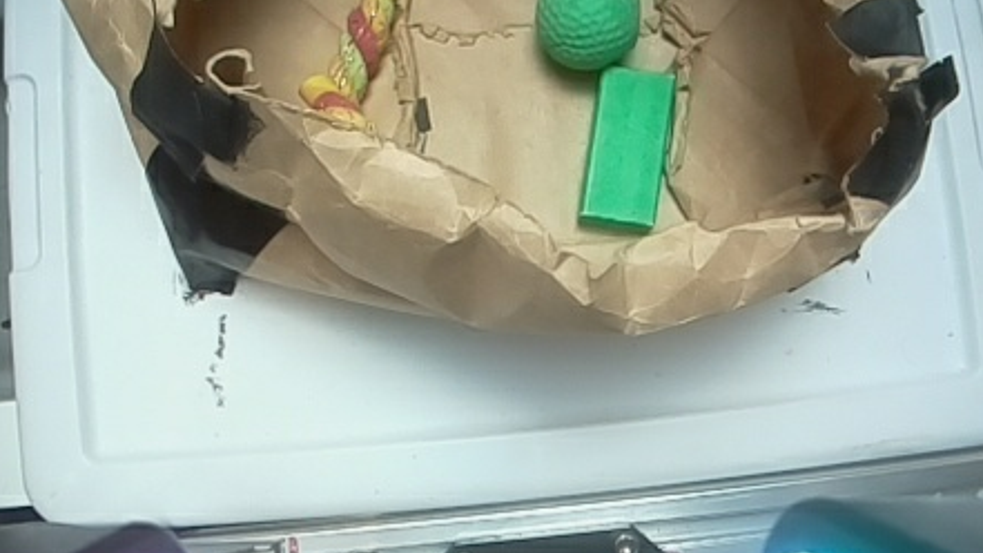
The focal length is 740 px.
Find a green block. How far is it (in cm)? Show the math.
Position in the image: (623, 166)
Edge pixels: (617, 227), (640, 73)
Apparent size = √((640 - 617)² + (227 - 73)²) = 156 px
Actual size ≈ 6.2 cm
Distance from the camera = focal length × actual size / apparent size = 740 × 6.2 / 156 = 29.4 cm
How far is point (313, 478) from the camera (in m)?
0.285
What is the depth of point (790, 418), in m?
0.283
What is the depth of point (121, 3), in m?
0.206
